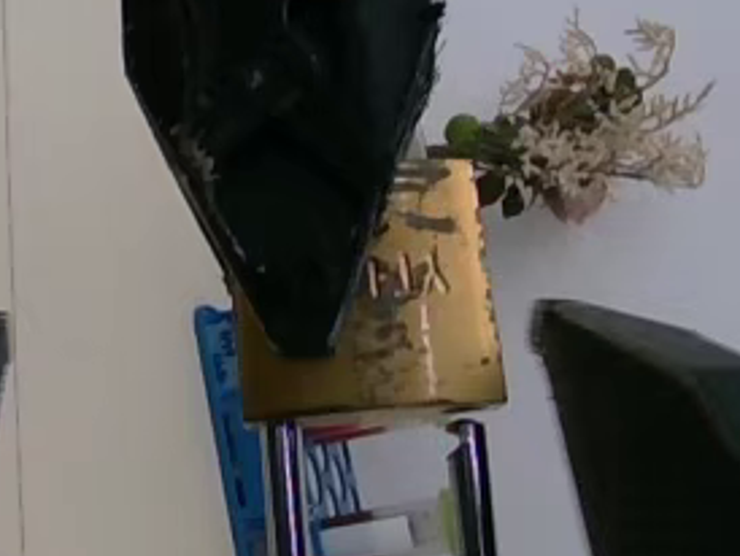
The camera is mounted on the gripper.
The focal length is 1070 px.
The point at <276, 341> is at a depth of 97 millimeters.
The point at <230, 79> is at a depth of 90 millimeters.
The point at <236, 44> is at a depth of 90 millimeters.
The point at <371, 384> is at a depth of 107 millimeters.
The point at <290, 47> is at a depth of 91 millimeters.
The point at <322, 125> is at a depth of 91 millimeters.
